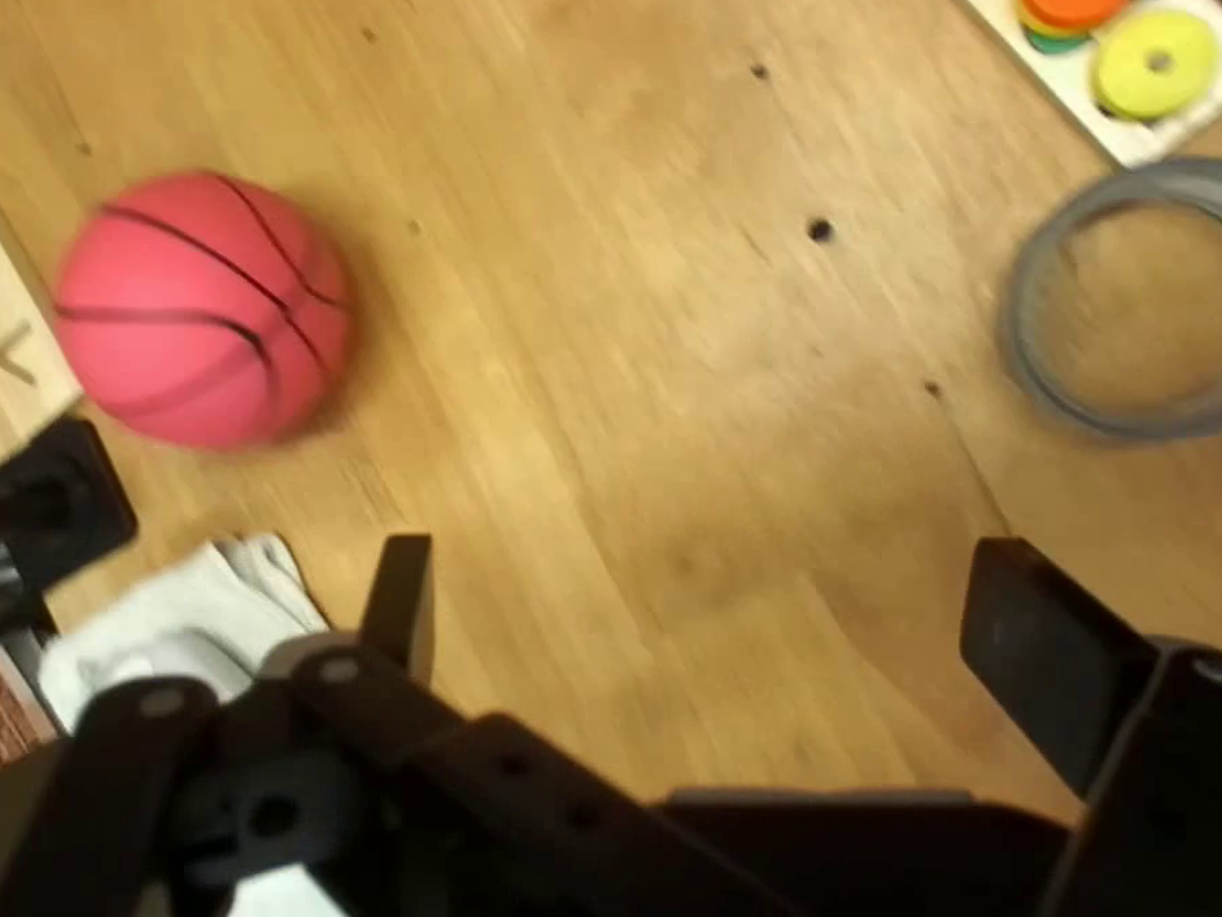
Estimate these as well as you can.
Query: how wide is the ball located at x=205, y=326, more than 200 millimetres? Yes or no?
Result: No
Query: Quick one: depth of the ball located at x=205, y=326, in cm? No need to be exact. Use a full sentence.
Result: The estimated depth of the ball located at x=205, y=326 from the camera is 37 centimetres.
